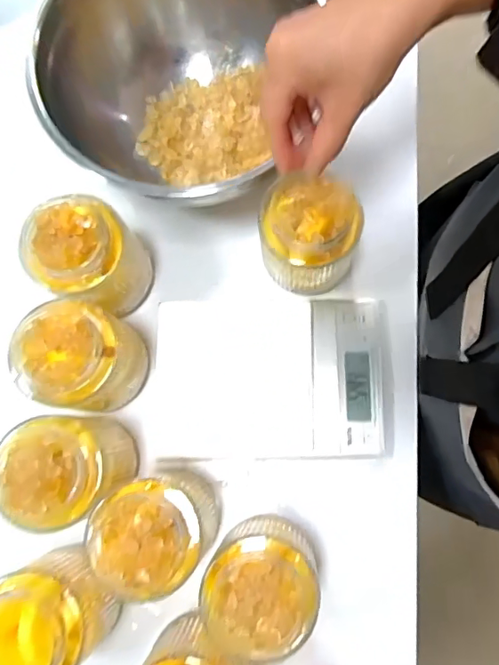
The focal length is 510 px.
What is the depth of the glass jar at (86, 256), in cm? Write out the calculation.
Opposite edges: (19, 255), (151, 256)
True size ≈ 11.6 cm
Size in pixels = √((151 - 19)² + (256 - 255)²) = 132 px
Depth = focal length × true size / size in pixels = 510 × 11.6 / 132 = 44.8 cm
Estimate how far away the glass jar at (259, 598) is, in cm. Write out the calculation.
Opposite edges: (259, 515), (259, 663)
True size ≈ 11.6 cm
Size in pixels = 663 - 515 = 148 px
Depth = focal length × true size / size in pixels = 510 × 11.6 / 148 = 40.0 cm
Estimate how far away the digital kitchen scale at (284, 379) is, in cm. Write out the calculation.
Opposite edges: (154, 379), (384, 379)
True size ≈ 21.3 cm
Size in pixels = 384 - 154 = 230 px
Depth = focal length × true size / size in pixels = 510 × 21.3 / 230 = 47.2 cm
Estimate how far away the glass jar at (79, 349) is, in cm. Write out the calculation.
Opposite edges: (8, 355), (149, 355)
True size ≈ 12.0 cm
Size in pixels = 149 - 8 = 141 px
Depth = focal length × true size / size in pixels = 510 × 12.0 / 141 = 43.4 cm
